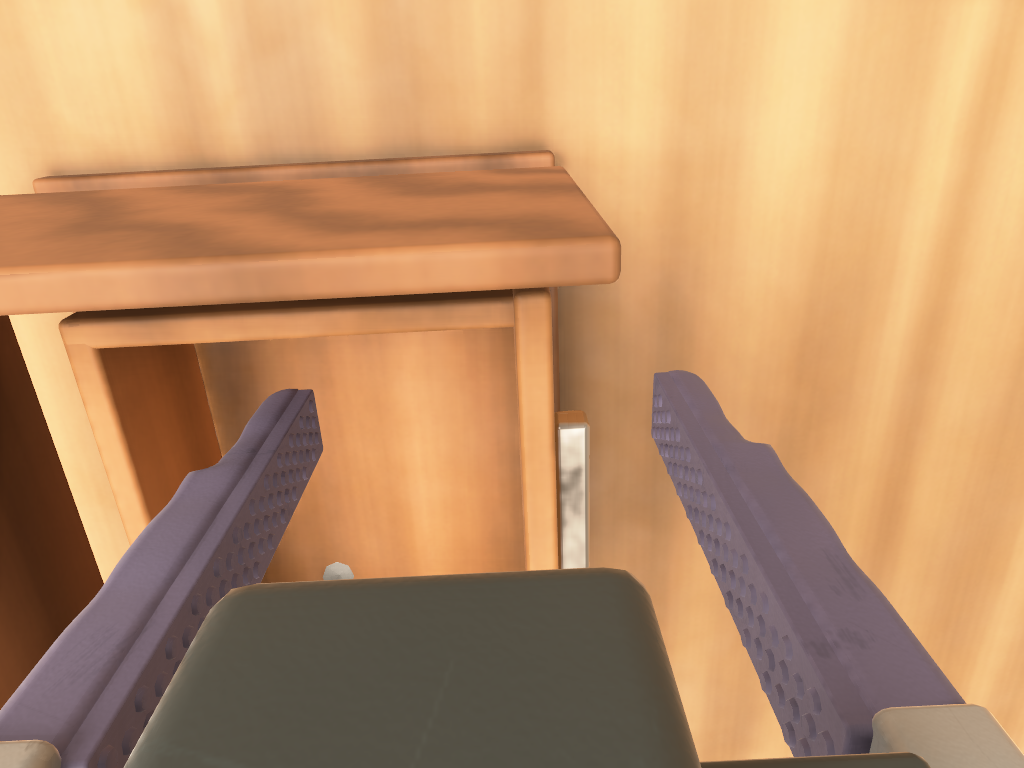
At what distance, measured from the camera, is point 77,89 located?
234mm

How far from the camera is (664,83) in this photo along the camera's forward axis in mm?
237

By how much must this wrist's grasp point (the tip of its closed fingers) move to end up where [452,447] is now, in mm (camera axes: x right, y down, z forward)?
(-16, 17, 90)

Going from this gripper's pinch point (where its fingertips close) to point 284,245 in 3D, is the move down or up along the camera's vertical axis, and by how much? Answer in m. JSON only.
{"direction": "up", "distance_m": 0.029}

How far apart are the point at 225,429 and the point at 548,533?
0.134 metres

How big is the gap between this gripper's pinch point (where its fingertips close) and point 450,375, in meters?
0.080

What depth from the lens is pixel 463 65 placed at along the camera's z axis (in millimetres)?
234

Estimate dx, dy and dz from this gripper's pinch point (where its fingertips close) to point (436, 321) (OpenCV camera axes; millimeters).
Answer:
(-12, -22, 1)

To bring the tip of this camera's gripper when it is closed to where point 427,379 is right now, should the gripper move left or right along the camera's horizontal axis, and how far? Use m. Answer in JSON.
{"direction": "left", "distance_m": 0.024}

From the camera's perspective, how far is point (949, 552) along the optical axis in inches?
12.57

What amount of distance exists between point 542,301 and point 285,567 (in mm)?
179

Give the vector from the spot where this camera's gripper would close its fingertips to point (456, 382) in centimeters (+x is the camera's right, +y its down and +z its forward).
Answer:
(-1.3, -0.7, 7.9)

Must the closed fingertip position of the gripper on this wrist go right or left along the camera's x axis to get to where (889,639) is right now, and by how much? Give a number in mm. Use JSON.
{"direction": "right", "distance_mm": 52}

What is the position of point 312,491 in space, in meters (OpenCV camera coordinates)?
(-0.076, 0.041, 0.265)

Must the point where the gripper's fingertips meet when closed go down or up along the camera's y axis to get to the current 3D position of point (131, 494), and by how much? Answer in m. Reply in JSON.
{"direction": "down", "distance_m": 0.023}

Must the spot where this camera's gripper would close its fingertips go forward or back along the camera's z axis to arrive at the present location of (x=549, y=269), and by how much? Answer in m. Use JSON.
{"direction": "back", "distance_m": 0.059}

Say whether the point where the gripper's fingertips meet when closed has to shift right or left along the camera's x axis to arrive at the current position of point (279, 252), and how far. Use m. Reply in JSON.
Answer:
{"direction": "left", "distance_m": 0.030}

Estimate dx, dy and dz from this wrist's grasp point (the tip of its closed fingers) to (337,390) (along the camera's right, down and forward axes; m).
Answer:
(-0.056, -0.004, 0.080)

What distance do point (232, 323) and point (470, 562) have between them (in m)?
0.150

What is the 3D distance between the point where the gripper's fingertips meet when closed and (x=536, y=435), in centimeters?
1.6
